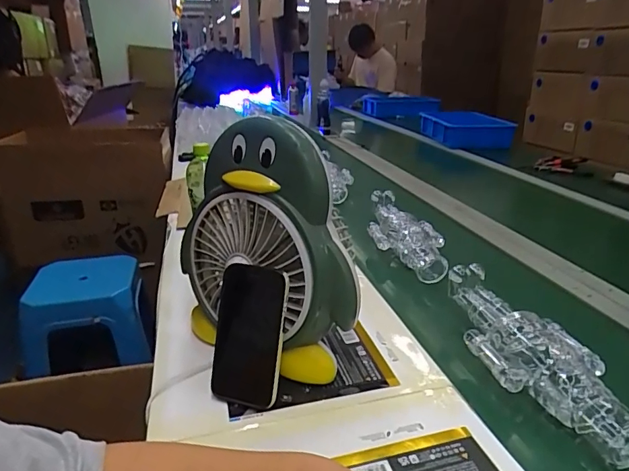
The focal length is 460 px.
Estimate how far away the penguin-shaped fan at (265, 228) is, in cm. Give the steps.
Edges: (243, 117), (319, 384)
Actual size ~ 33.3 cm
Apparent size = sqrt((319 - 243)**2 + (384 - 117)**2) = 278 px
Depth = focal length * actual size / apparent size = 460 * 33.3 / 278 = 55.1 cm
